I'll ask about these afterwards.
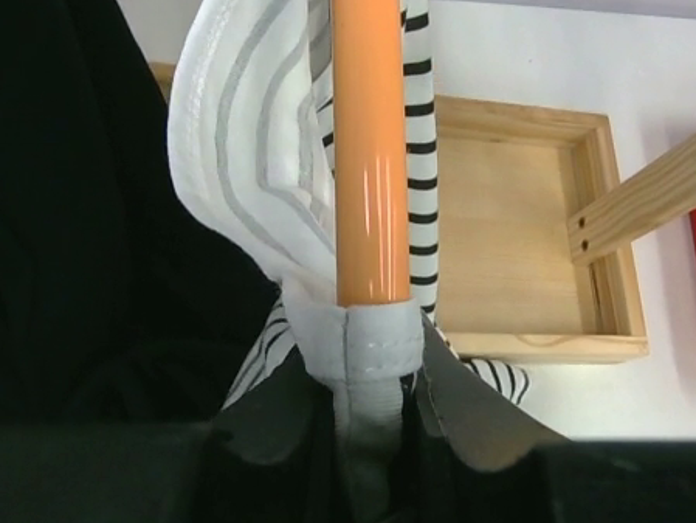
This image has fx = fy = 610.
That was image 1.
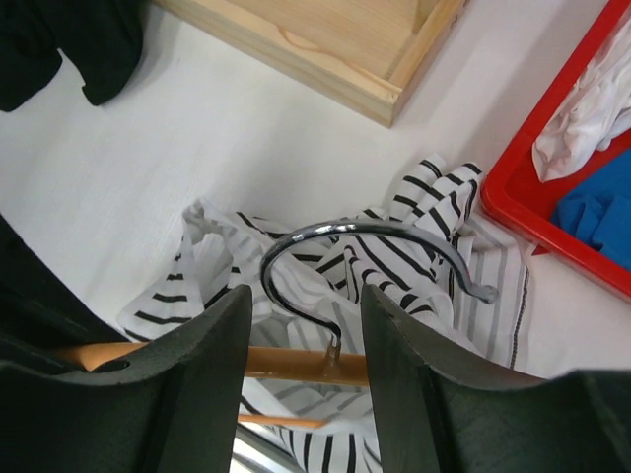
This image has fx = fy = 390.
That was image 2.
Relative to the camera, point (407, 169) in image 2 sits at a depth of 364 mm.
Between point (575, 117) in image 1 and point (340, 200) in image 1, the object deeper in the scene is point (575, 117) in image 1.
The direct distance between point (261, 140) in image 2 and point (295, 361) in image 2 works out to 291 mm.
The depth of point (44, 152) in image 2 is 418 mm.
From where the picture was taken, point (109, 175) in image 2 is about 404 mm away.
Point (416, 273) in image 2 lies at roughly 288 mm from the camera.
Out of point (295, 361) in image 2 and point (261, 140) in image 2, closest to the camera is point (295, 361) in image 2.
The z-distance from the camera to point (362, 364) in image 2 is 138 mm.
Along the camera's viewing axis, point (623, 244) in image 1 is 520 mm out.
